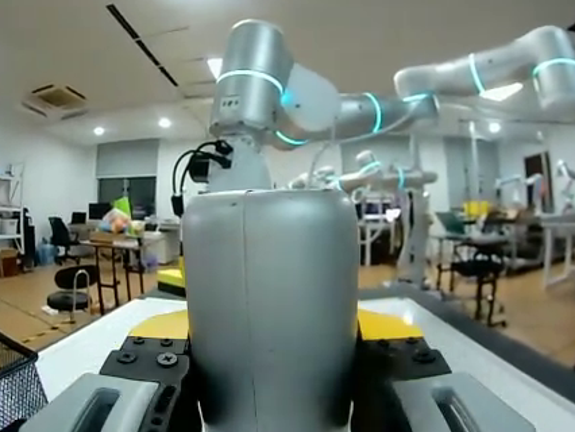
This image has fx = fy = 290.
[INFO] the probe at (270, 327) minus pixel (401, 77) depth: -2ft
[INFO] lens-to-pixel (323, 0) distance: 6ft
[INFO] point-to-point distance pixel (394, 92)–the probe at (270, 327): 14ft
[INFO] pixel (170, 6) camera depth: 6ft
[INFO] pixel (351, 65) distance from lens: 10ft
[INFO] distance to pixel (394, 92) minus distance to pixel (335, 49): 3ft
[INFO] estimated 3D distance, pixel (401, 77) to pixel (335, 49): 8ft
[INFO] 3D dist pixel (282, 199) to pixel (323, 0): 8ft
